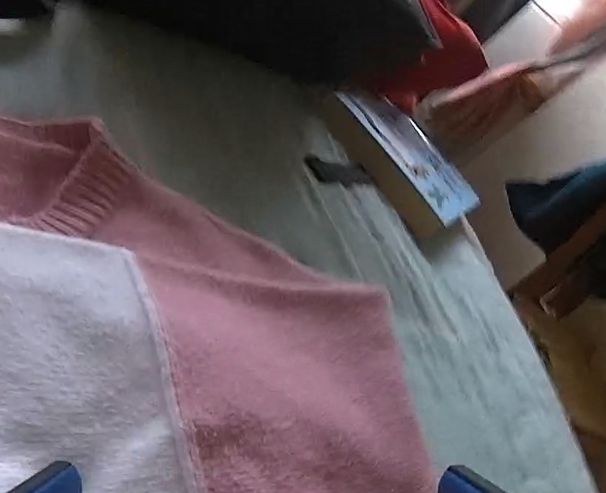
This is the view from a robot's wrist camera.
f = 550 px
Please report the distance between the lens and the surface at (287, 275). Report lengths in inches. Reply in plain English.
In camera coordinates, the surface at (287, 275) has a depth of 11.3 in.
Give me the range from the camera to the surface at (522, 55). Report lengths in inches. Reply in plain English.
From where the picture was taken, the surface at (522, 55) is about 74.3 in away.
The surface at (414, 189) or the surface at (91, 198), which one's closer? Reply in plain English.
Of the surface at (91, 198) and the surface at (414, 189), nearest the camera position is the surface at (91, 198).
